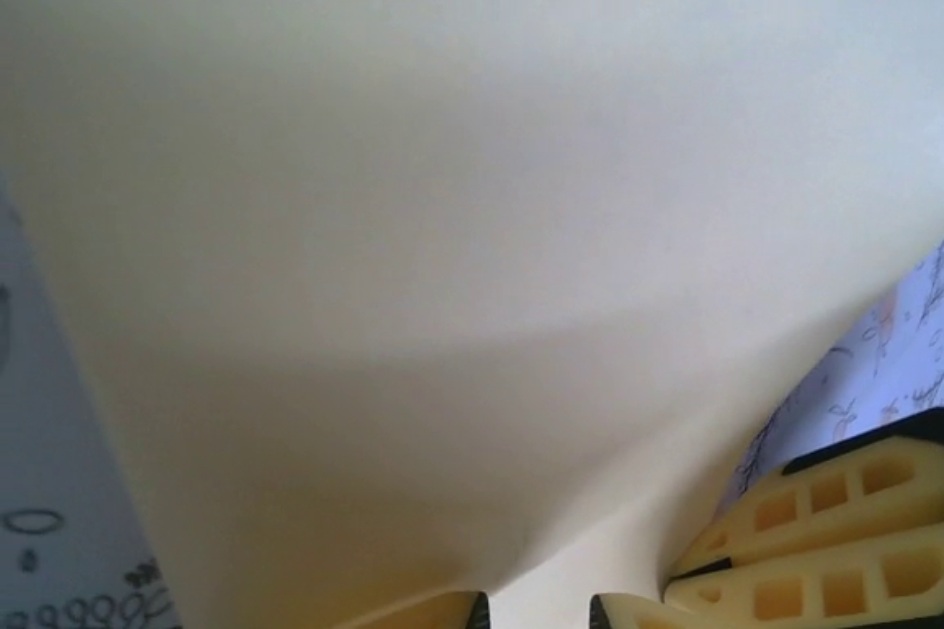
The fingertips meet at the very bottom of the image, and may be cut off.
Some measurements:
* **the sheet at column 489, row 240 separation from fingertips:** 55 millimeters
